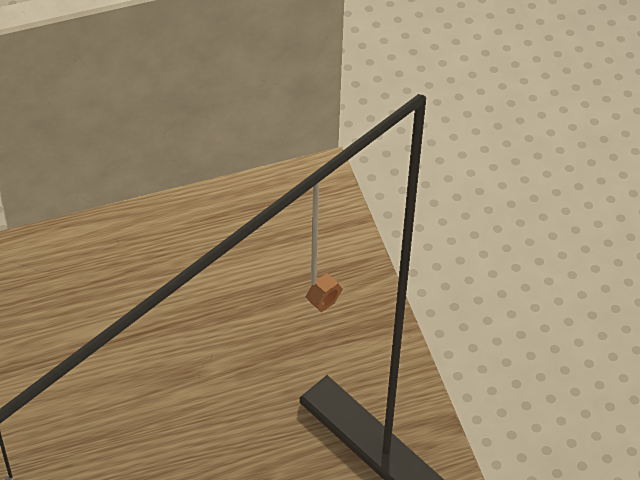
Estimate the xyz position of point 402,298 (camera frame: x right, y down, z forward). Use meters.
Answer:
(0.054, 0.039, 1.138)

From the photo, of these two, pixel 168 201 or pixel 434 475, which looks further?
pixel 168 201

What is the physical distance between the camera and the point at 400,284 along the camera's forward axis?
1125 millimetres

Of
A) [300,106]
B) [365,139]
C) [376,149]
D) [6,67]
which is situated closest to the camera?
[365,139]

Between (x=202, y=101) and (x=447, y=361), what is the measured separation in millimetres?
542

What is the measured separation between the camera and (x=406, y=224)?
1.07 m

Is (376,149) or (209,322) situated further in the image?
(376,149)

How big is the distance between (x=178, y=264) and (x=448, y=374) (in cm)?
98.9

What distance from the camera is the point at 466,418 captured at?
2315mm

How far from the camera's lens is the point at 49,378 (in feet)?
2.83

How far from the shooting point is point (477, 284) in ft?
8.01

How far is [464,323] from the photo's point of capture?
7.883 feet

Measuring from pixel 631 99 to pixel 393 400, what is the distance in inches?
59.05

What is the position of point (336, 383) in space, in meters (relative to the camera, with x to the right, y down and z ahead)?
(0.013, 0.112, 1.347)

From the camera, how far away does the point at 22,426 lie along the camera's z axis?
1333 mm

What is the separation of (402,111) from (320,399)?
0.42 metres

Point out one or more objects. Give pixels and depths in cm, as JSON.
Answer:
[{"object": "nut", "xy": [324, 292], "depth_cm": 102.2}]

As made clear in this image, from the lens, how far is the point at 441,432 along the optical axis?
1.34 m
